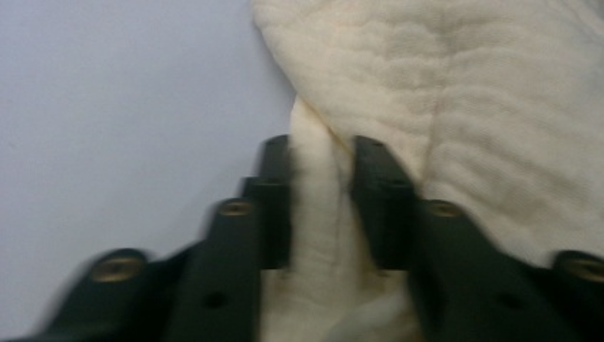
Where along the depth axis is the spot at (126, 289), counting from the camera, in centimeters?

5.7 cm.

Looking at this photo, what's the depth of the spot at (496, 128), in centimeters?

10.2 cm.

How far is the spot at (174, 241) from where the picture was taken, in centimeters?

10.5 cm.

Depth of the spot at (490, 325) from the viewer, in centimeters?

4.9 cm.

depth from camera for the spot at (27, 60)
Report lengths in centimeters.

13.2 cm.

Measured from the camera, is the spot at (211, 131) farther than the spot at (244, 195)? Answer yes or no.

Yes.

